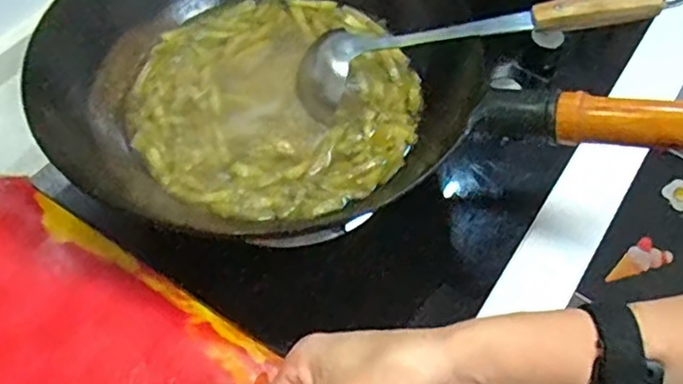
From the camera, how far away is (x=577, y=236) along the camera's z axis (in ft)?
1.89

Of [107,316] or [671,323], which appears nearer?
[671,323]

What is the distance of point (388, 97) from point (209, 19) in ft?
0.61

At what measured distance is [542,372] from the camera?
314 mm

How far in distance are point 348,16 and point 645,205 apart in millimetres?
1156

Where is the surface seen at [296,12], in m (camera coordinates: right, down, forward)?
(-0.042, -0.174, 0.636)

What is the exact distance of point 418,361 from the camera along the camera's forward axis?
0.32 m

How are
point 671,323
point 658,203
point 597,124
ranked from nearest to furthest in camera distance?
point 671,323 → point 597,124 → point 658,203

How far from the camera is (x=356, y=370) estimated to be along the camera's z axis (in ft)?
1.05

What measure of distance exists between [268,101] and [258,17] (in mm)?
110

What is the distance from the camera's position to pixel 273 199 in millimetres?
526

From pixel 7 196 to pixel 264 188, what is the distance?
283 mm

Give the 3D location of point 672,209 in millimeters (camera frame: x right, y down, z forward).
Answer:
(797, 43, 1486)

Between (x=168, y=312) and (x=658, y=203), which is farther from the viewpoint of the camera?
(x=658, y=203)

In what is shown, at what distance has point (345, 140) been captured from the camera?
1.843 ft

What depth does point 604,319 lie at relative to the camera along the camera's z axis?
1316mm

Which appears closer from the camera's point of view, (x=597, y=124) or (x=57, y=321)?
(x=597, y=124)

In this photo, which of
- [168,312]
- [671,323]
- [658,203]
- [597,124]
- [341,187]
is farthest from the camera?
[658,203]

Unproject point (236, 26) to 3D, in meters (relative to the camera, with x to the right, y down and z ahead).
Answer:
(-0.098, -0.158, 0.628)

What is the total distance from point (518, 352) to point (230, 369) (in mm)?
299

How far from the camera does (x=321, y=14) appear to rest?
2.069ft

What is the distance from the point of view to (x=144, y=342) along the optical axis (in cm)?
56.6

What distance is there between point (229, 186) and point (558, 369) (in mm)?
306
